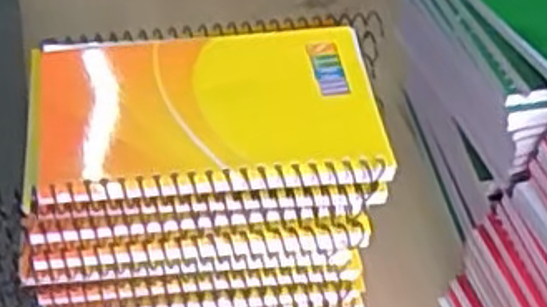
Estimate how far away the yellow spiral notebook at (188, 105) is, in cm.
38.0
